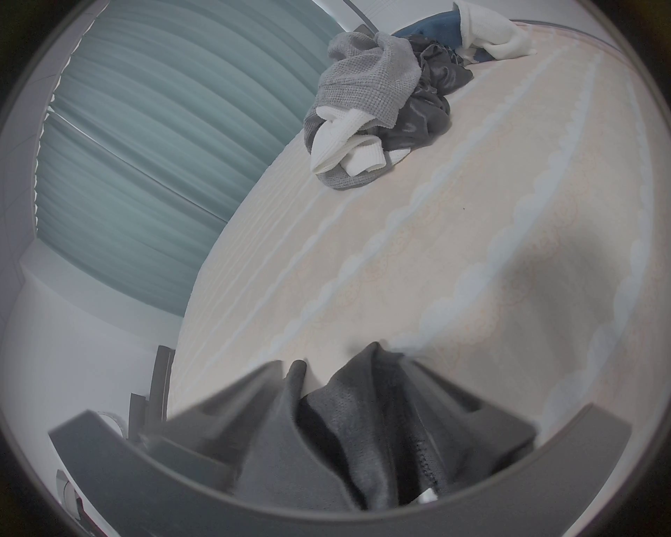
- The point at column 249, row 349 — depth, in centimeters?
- approx. 21.4 cm
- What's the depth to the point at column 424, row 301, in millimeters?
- approx. 102 mm
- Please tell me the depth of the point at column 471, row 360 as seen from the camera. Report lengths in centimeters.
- approx. 7.2 cm
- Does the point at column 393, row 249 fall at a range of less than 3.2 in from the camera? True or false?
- false
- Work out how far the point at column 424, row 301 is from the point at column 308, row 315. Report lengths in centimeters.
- approx. 10.4 cm
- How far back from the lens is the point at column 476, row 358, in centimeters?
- approx. 7.0 cm
